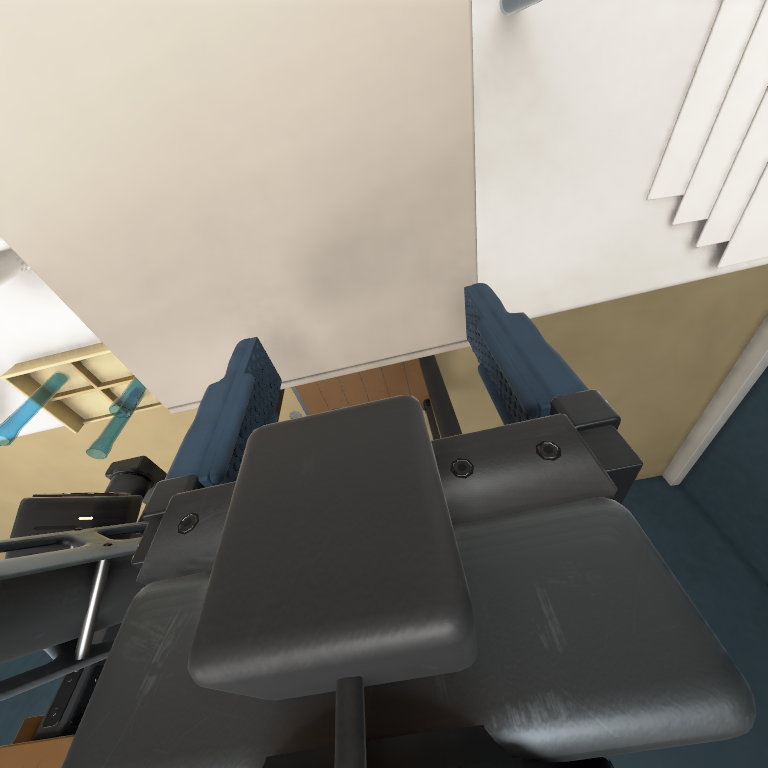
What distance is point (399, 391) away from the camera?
4.612 ft

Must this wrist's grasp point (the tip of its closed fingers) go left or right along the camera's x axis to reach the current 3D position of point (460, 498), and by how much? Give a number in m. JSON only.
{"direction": "right", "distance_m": 0.023}

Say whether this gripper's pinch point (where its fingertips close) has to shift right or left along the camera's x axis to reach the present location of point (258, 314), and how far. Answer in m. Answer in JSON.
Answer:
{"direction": "left", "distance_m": 0.063}

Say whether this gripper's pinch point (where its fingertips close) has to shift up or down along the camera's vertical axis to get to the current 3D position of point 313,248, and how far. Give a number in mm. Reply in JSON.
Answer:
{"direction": "up", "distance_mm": 46}

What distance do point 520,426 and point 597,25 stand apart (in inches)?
16.44

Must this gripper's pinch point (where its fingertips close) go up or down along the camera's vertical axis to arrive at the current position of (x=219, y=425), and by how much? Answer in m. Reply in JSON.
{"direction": "down", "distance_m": 0.036}

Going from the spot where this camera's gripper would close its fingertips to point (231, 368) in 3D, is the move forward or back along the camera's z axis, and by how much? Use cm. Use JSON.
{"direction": "back", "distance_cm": 2.2}

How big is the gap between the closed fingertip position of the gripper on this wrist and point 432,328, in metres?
0.063

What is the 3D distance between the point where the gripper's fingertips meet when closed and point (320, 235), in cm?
5.6

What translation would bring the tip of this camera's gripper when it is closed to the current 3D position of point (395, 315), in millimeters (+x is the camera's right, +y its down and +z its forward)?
(16, -19, 40)

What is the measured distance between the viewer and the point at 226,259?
0.545 feet

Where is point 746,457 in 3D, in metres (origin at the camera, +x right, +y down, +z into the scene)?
(1.988, 0.403, 1.802)

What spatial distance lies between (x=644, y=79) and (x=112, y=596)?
64.6cm

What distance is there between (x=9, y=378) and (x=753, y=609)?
10.212 feet

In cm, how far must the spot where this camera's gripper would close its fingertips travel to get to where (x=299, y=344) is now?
6.4

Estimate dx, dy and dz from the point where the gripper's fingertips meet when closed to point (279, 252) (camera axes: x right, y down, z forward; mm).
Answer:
(-44, -44, 10)

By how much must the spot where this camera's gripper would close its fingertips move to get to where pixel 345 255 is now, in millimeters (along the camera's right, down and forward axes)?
(-11, -44, 14)

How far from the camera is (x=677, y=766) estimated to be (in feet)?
4.850

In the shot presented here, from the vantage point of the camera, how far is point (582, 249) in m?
0.420

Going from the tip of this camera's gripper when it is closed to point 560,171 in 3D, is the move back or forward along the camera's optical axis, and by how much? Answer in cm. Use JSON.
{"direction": "forward", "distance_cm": 20.3}
